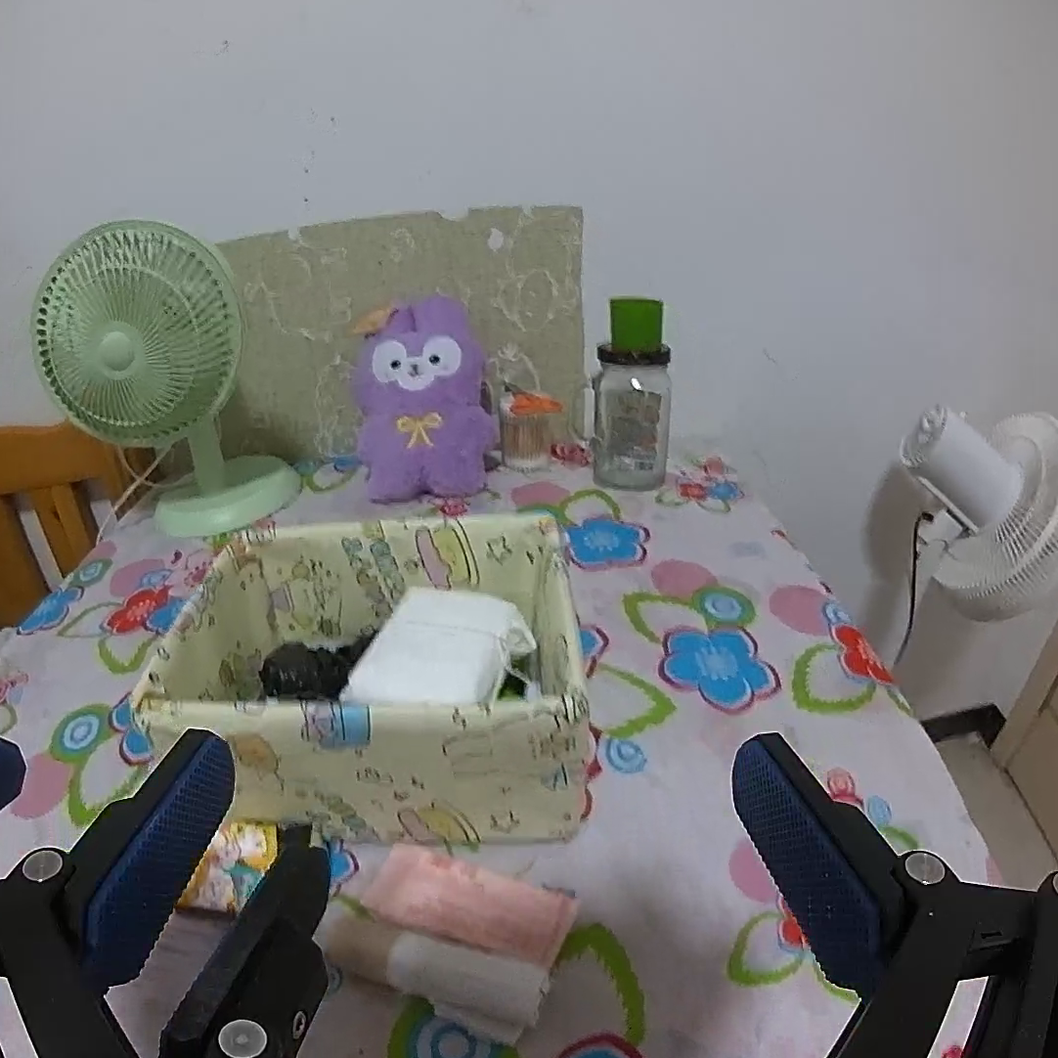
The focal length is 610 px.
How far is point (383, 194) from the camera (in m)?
0.556
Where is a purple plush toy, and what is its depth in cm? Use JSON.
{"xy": [429, 431], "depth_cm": 56.2}
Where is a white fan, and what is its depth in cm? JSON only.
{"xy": [989, 528], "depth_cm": 53.4}
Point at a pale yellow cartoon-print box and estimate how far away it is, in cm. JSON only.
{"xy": [500, 771], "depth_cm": 23.2}
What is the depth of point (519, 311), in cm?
62.7
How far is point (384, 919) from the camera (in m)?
0.232
